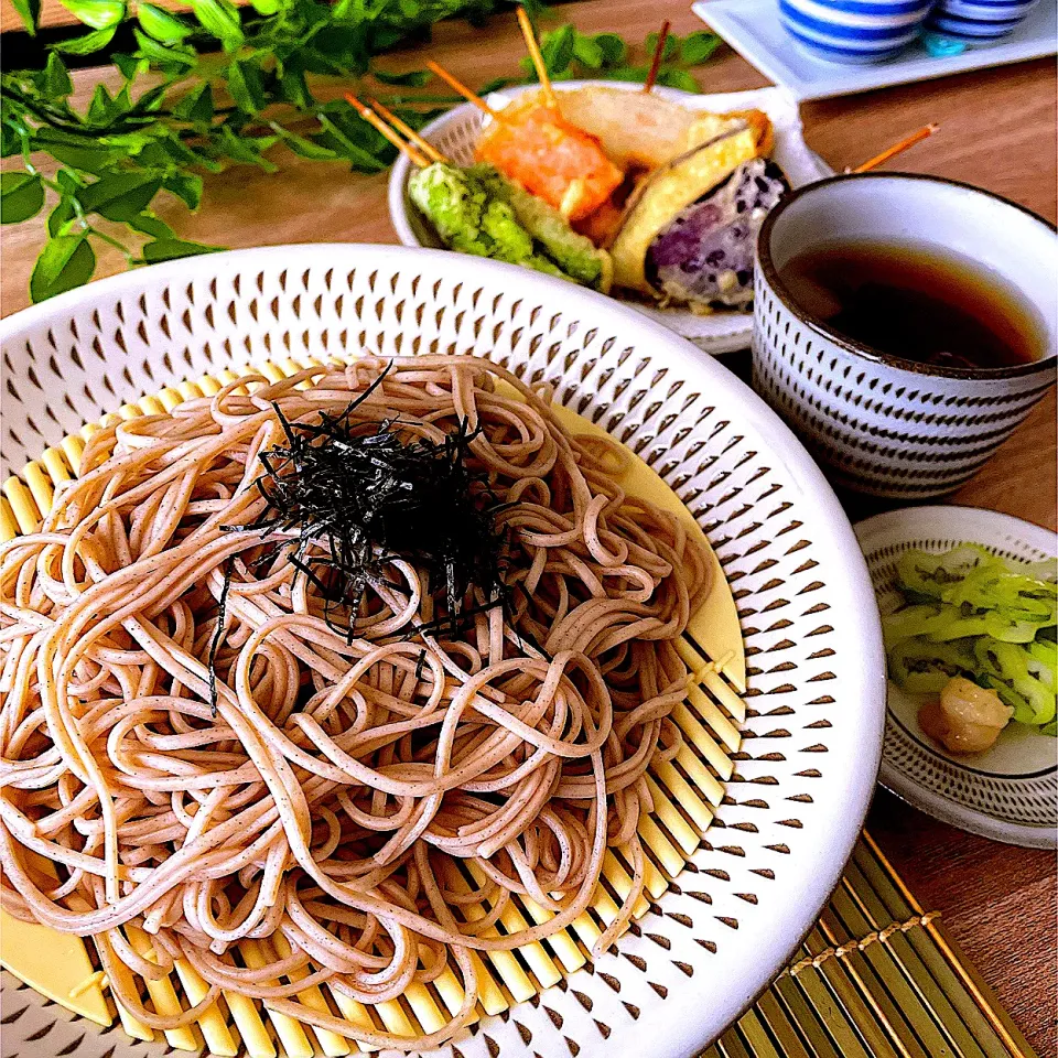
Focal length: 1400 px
> What gripper opening do I need for the shredded nori topping seen at (382, 513) in centimetres? Roughly is fine.
6
> Between the bamboo skewer seen at (896, 148) and the shredded nori topping seen at (382, 513), which is nearer the lens?
shredded nori topping
> how long is the dark brown dipping sauce seen at (916, 304)
Measure in centimetres. Roughly is fine.
8
